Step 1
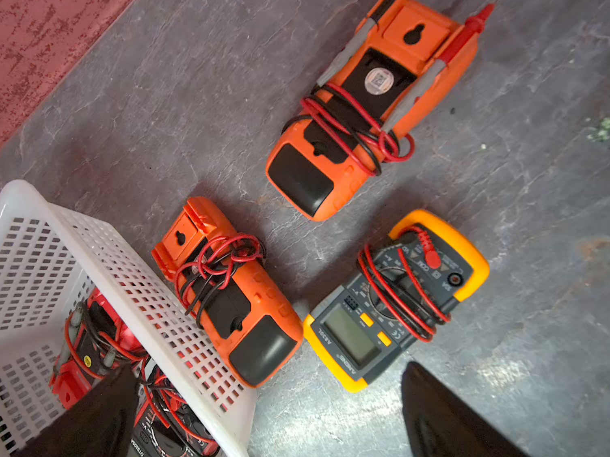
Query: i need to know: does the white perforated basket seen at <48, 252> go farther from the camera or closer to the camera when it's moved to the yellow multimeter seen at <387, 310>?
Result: Closer
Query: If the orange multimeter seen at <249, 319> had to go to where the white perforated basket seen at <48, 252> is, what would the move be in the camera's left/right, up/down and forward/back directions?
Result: Left 25.8 centimeters, up 4.2 centimeters, forward 11.2 centimeters
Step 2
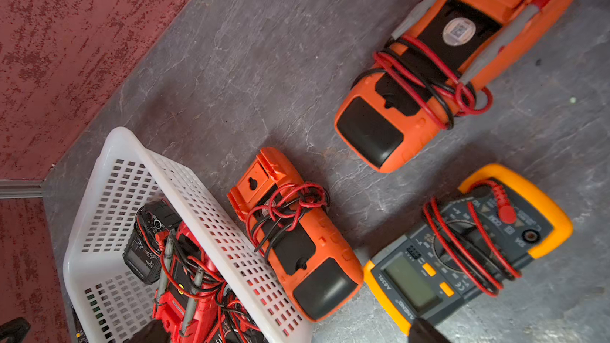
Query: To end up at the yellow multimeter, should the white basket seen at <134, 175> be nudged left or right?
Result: Right
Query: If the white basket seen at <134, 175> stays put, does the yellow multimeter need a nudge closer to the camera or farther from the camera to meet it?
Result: Farther
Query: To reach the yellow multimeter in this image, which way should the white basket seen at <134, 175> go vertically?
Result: Down
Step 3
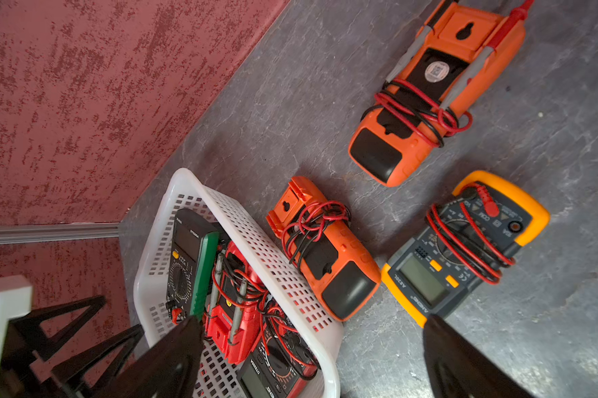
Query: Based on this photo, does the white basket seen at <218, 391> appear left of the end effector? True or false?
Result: True
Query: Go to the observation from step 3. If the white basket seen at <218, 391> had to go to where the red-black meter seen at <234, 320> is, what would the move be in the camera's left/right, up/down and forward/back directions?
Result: Right 3.3 centimeters, up 11.5 centimeters, back 2.7 centimeters
